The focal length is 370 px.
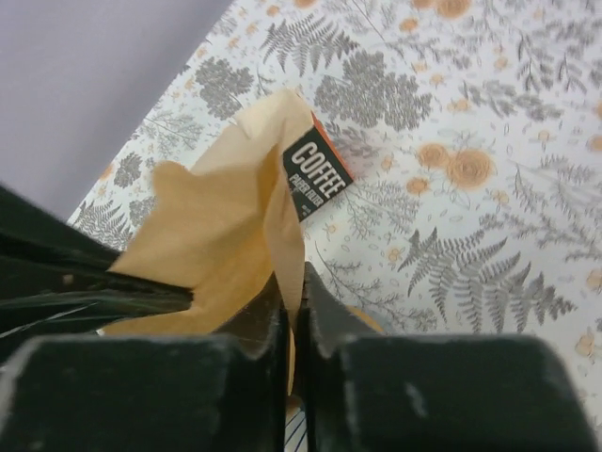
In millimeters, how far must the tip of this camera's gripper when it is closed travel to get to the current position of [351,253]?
275

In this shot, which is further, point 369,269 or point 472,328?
point 369,269

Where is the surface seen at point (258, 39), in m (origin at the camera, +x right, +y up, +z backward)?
(-0.063, 0.289, -0.563)

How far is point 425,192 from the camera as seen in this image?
0.404 metres

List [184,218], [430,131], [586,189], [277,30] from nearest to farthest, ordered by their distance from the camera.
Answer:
[184,218] < [586,189] < [430,131] < [277,30]

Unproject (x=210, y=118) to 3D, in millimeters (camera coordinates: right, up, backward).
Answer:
(-135, 165, -557)

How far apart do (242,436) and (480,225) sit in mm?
385

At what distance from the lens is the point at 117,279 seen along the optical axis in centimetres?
12.7

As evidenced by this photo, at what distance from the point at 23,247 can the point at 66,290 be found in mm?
17

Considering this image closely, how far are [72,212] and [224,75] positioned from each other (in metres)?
0.357

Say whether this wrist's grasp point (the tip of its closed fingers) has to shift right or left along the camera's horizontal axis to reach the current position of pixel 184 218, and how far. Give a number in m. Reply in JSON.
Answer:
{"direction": "left", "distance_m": 0.037}

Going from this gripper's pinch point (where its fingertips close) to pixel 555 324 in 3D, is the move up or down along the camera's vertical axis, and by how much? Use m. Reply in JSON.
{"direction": "down", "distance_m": 0.070}

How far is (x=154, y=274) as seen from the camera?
0.442ft

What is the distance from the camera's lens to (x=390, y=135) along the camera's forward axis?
1.436ft

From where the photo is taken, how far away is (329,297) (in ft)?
0.347

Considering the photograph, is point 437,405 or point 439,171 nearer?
point 437,405

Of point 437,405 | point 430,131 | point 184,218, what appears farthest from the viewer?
point 430,131

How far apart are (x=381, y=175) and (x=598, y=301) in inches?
9.27

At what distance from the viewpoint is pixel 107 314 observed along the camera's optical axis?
13.9 cm

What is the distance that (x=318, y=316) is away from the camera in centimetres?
9.0

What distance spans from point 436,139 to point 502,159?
0.234ft

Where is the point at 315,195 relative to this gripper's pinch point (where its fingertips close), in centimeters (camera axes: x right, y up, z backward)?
(2.0, 5.4, -26.9)

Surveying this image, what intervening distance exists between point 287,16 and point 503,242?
443 millimetres

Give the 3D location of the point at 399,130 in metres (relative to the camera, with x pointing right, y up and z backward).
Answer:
(0.118, 0.114, -0.435)

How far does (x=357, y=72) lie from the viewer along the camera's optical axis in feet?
1.570

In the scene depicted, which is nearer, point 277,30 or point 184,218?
point 184,218

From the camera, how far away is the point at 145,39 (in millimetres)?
611
